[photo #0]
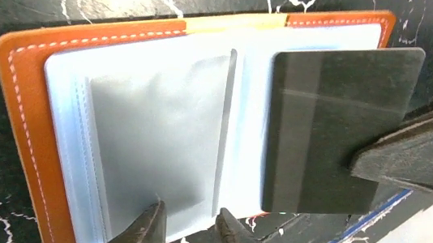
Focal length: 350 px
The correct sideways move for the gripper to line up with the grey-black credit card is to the right.
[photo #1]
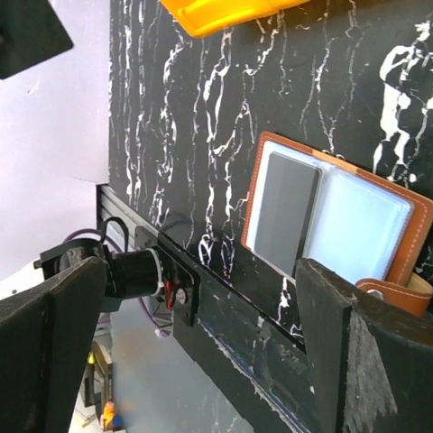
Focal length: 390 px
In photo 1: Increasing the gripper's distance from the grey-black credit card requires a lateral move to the left.
